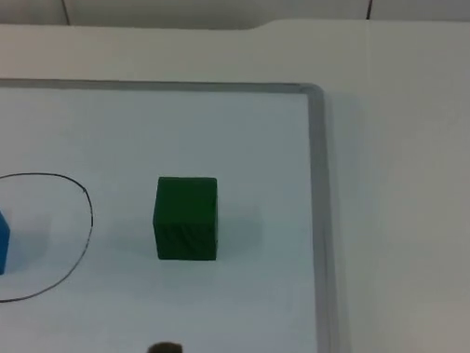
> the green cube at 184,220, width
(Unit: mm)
My estimate is 49 mm.
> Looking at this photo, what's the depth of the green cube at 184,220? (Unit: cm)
43.8 cm from the camera.
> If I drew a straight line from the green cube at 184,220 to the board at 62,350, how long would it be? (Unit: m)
About 0.135 m apart.
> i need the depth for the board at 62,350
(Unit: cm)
Depth: 43.0 cm.
